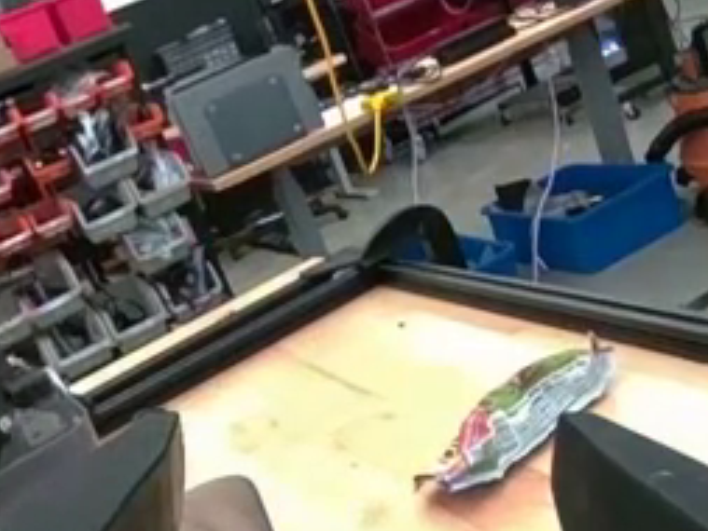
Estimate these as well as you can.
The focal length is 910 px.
Which one's further back, the spot at pixel x=373, y=373 or the spot at pixel x=102, y=129?

The spot at pixel x=102, y=129

What's the range from the camera to the spot at pixel x=180, y=233?

2.36 m

what depth is the spot at pixel x=594, y=275 at

2.85 m

